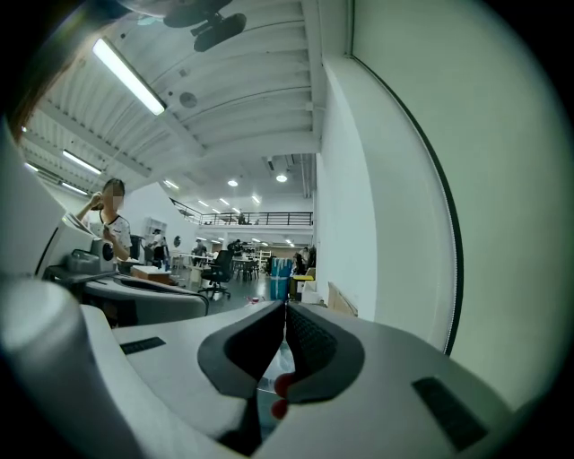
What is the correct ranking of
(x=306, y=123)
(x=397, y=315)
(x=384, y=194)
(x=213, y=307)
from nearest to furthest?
(x=397, y=315), (x=384, y=194), (x=306, y=123), (x=213, y=307)

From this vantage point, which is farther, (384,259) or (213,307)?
(213,307)

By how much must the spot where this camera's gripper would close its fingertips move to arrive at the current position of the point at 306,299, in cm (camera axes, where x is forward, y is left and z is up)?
(130.2, -21.5, -72.9)

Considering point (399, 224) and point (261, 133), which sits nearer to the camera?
point (399, 224)

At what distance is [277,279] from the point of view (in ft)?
9.072

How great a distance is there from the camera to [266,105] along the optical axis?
4.308 ft

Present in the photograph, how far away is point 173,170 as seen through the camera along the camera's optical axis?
81.04 inches

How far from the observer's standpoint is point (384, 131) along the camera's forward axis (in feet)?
0.983

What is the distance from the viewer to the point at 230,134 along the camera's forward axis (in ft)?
5.699

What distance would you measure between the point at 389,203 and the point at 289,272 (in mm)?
2817

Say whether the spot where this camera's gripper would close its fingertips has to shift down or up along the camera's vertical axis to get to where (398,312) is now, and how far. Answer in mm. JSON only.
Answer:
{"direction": "down", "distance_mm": 110}

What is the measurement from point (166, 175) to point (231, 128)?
1830 millimetres

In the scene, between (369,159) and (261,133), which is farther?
(261,133)

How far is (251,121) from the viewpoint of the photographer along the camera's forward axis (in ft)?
5.053

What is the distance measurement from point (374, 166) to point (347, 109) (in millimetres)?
285

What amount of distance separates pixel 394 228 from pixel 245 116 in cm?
210.4

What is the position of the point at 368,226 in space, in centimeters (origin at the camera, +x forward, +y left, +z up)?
(28.8, -18.8, 0.9)

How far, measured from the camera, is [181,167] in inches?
78.92

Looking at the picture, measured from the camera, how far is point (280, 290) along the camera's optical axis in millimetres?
2707

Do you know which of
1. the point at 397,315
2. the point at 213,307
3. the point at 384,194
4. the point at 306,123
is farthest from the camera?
the point at 213,307

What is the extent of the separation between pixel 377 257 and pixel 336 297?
1.461ft

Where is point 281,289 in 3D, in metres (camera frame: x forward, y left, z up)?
(2.717, 0.138, -1.248)

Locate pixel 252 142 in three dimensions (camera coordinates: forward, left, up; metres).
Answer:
(1.822, 0.540, 1.354)

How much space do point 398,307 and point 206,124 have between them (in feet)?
8.328

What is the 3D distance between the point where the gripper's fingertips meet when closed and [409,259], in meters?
0.280

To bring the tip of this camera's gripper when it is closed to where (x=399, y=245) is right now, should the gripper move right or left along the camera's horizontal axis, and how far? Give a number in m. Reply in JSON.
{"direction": "right", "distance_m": 0.236}

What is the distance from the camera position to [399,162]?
0.270 meters
